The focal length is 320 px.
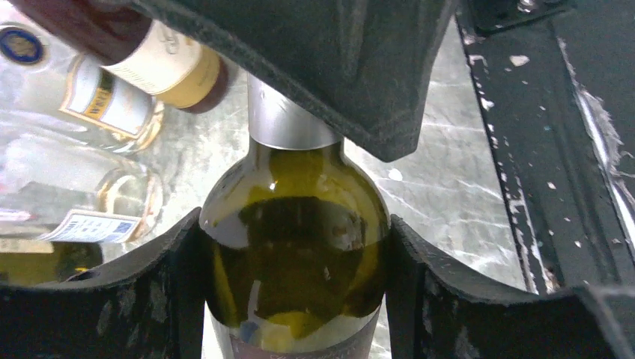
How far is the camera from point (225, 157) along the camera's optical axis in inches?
12.86

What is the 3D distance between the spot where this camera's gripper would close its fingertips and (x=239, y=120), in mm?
211

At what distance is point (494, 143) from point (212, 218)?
22.1 cm

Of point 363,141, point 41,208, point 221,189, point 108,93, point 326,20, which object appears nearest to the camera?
point 326,20

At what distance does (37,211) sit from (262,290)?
0.25m

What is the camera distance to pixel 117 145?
35.6cm

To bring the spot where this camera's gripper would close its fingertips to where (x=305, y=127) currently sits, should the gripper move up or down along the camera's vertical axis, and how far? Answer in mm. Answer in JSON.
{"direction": "up", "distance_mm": 33}

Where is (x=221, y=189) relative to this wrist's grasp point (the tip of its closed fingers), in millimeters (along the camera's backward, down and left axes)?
(38, -15, 27)

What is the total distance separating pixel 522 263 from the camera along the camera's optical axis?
221 mm

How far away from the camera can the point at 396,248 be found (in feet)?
0.38

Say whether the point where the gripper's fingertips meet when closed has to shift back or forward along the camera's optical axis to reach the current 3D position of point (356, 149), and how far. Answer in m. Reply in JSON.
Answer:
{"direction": "forward", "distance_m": 0.131}

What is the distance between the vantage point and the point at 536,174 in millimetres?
228

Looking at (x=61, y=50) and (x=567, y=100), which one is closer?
(x=567, y=100)

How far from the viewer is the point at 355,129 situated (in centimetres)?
7.7

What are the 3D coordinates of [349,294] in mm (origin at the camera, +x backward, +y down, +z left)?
(-105, 37, -11)

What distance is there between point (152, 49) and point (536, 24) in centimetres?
30.4

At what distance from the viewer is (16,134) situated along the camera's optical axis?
264mm

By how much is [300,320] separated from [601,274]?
212mm

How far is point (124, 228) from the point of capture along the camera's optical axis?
0.31 m

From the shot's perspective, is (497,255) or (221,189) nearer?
(221,189)

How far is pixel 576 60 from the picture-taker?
234 mm

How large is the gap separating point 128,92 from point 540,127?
1.192 feet

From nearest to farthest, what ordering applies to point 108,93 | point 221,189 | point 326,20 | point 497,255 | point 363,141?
point 326,20, point 363,141, point 221,189, point 497,255, point 108,93

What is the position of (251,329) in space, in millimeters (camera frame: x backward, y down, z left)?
(-106, 49, 22)

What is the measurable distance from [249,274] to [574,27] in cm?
29.3

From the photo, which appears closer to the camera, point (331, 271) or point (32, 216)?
point (331, 271)

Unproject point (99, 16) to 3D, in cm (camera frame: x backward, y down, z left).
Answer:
(-22.3, -11.6, 15.1)
